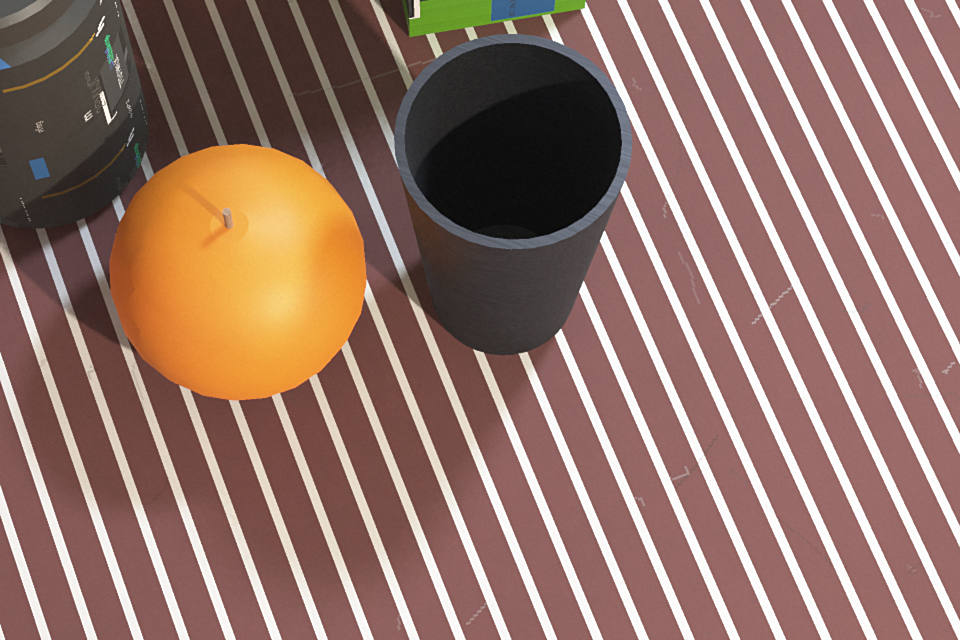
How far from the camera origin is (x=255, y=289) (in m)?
0.723

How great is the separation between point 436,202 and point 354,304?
0.044 metres

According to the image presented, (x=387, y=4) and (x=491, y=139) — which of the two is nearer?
(x=491, y=139)

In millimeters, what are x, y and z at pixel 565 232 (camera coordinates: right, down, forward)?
(24, -25, 684)

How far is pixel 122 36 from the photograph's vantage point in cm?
74.6

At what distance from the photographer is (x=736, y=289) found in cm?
80.2

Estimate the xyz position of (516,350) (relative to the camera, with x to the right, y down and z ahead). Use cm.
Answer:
(1.2, 1.0, 78.8)

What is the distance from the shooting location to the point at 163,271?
28.61 inches

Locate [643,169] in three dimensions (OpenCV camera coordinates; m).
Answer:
(0.056, -0.051, 0.818)

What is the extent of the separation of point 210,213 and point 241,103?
10.5 cm

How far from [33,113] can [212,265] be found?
71 mm

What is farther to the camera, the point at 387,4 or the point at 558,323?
the point at 387,4

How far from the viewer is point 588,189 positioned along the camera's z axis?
0.748m

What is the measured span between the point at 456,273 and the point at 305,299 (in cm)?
4.8

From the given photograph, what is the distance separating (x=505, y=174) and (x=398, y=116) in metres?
0.085

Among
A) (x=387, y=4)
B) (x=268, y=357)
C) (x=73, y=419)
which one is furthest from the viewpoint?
(x=387, y=4)

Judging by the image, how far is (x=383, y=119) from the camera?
82.3 cm

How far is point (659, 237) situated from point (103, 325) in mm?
188

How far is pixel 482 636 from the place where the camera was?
758 millimetres

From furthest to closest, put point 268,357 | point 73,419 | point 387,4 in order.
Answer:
point 387,4, point 73,419, point 268,357

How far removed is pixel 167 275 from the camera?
2.382 ft

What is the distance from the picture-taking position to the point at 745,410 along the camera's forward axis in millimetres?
787

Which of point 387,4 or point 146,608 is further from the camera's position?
point 387,4
